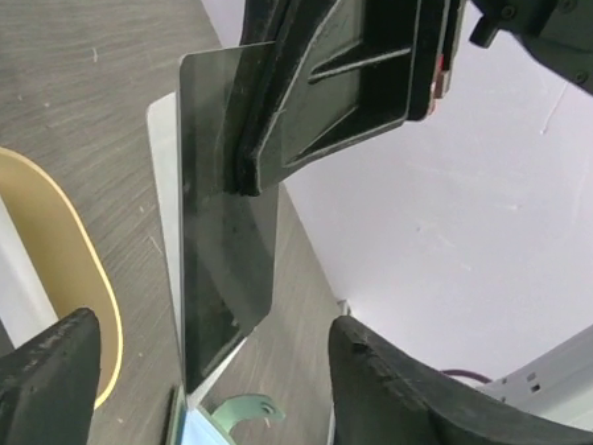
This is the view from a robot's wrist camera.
How much farther point 396,173 is than point 308,346 from the camera: 6.1 inches.
As for point 301,369 and point 521,108, the farther away is point 521,108.
The straight-line distance between point 201,196 and point 301,369 is 17.7 inches.
